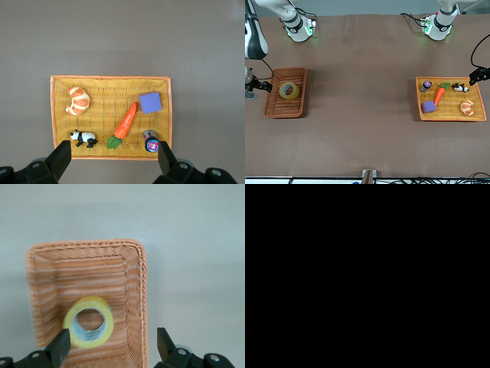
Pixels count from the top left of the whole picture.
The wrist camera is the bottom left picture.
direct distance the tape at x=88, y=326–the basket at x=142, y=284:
183 millimetres
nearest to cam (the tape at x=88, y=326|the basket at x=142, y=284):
The basket
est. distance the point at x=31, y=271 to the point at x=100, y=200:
222 millimetres
